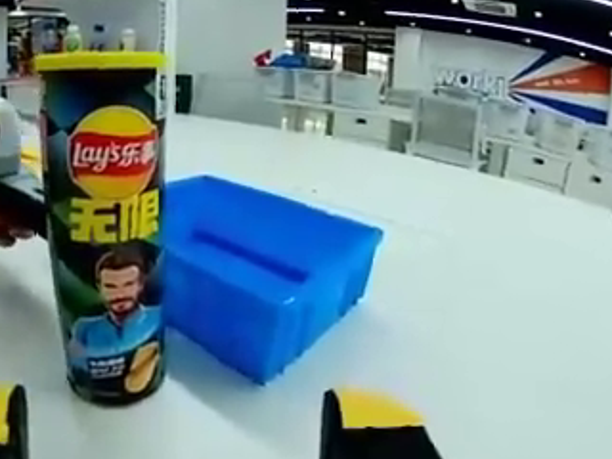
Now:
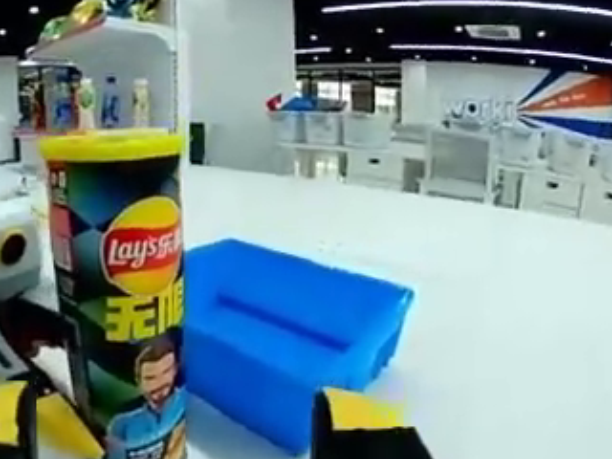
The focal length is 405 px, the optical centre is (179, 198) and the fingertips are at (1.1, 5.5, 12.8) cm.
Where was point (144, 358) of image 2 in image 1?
[104, 264]
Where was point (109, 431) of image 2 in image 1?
[73, 335]
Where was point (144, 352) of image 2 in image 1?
[104, 257]
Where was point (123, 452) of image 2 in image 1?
[84, 359]
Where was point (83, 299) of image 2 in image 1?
[53, 200]
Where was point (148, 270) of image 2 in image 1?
[111, 176]
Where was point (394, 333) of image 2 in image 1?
[363, 272]
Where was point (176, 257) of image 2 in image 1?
[145, 172]
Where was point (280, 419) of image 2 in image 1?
[247, 350]
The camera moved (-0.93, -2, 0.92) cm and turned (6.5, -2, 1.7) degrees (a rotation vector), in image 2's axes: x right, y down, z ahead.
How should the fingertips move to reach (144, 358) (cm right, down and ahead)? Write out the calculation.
Match in image 1: (104, 264)
Lens distortion: too large to triangulate
Estimated depth ≈ 18.2 cm
Right of the camera ≈ -1.7 cm
Down from the camera ≈ 7.7 cm
Offset = (right, down, depth) − fingertips = (-1.7, 7.7, 18.2) − (1.1, 5.5, 12.8) = (-2.8, 2.2, 5.4) cm
Between the fingers? no
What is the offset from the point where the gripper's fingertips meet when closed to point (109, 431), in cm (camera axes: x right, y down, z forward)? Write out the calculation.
Match in image 1: (73, 335)
Lens distortion: too large to triangulate
Estimated depth ≈ 19.0 cm
Right of the camera ≈ -3.7 cm
Down from the camera ≈ 12.6 cm
Offset = (right, down, depth) − fingertips = (-3.7, 12.6, 19.0) − (1.1, 5.5, 12.8) = (-4.8, 7.1, 6.2) cm
Between the fingers? no
